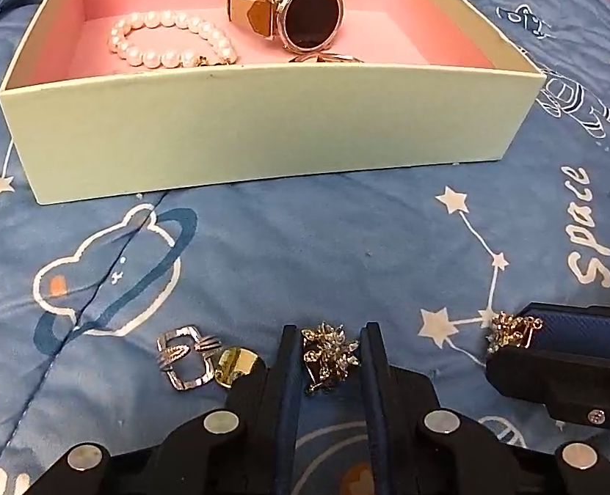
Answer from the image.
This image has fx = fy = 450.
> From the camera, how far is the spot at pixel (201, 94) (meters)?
0.125 meters
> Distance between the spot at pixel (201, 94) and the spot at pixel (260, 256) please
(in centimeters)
5.3 centimeters
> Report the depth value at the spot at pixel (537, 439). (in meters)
0.114 meters
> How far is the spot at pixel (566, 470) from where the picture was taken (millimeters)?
61 millimeters
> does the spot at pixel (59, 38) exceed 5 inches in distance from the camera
yes
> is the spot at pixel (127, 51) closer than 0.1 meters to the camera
no
